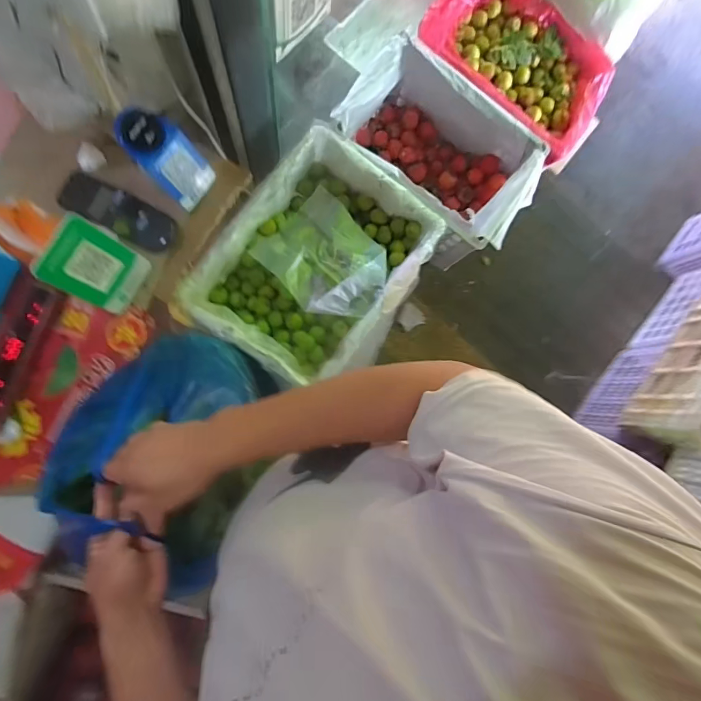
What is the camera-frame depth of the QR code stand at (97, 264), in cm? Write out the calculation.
Edge pixels: (48, 242), (139, 289)
Actual span parallel to the image plane ≈ 17.4 cm
Apparent span = √((139 - 48)² + (289 - 242)²) = 102 px
Focal length ≈ 410 px
Distance from the camera = focal length · actual span / apparent span = 410 · 17.4 / 102 = 69.9 cm
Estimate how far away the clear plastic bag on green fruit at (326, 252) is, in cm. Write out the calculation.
Edge pixels: (287, 219), (371, 306)
Actual span parallel to the image plane ≈ 26.8 cm
Apparent span = √((371 - 287)² + (306 - 219)²) = 121 px
Distance from the camera = focal length · actual span / apparent span = 410 · 26.8 / 121 = 90.8 cm
